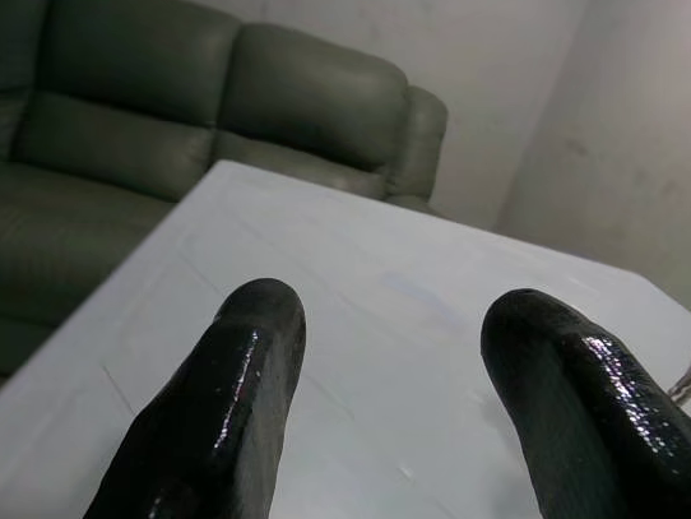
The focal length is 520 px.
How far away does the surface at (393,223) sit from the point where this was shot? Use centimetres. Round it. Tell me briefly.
The surface at (393,223) appears at a camera distance of 79 centimetres.
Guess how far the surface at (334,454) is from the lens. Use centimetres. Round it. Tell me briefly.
In this image, the depth of the surface at (334,454) is roughly 28 centimetres.
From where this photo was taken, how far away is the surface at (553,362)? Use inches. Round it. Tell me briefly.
The depth of the surface at (553,362) is 3 inches.
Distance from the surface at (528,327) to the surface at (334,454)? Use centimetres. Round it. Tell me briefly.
Going straight from the surface at (334,454) to the surface at (528,327) covers 22 centimetres.
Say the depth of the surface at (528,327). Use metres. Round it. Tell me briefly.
In this image, the depth of the surface at (528,327) is roughly 0.09 metres.
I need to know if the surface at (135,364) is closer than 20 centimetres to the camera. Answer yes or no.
No.
